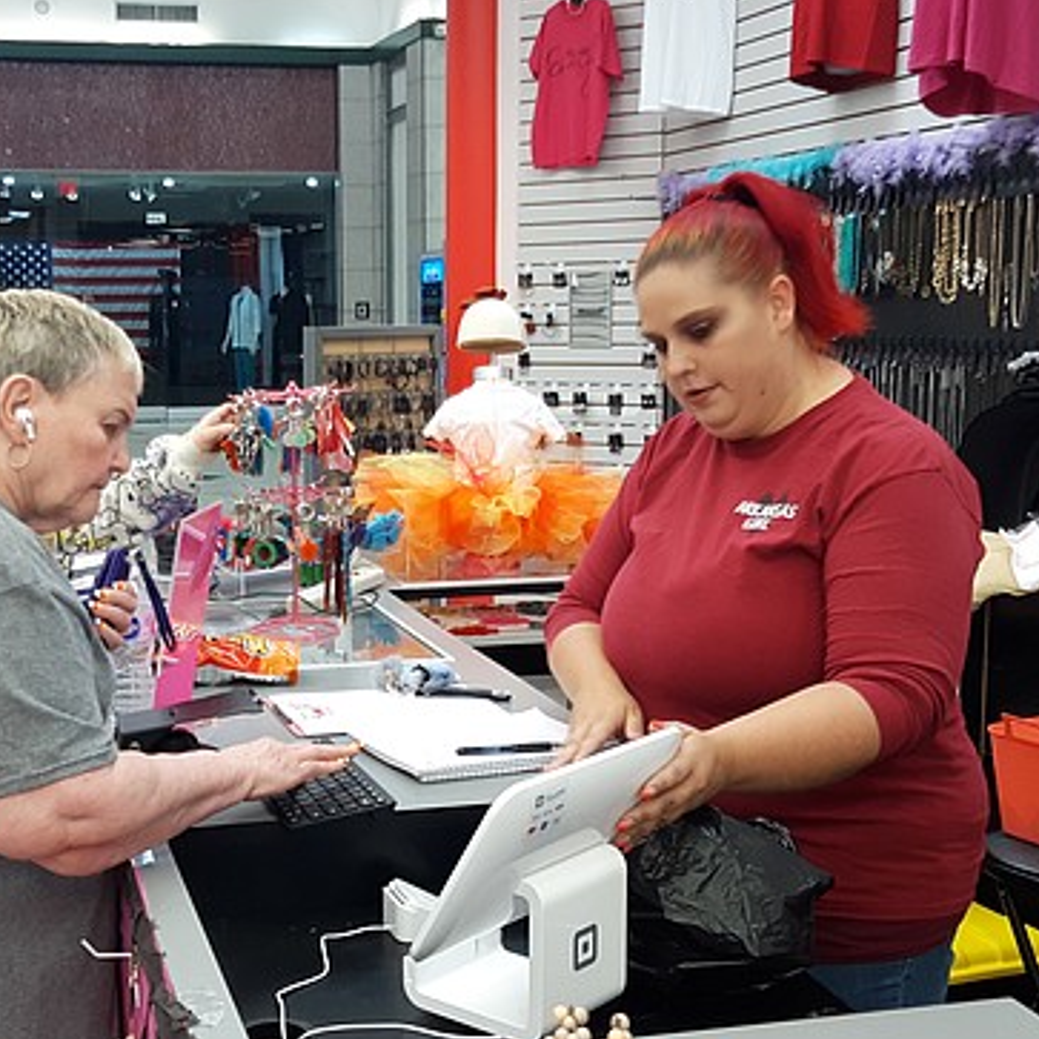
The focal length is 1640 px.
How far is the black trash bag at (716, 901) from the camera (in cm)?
174.8
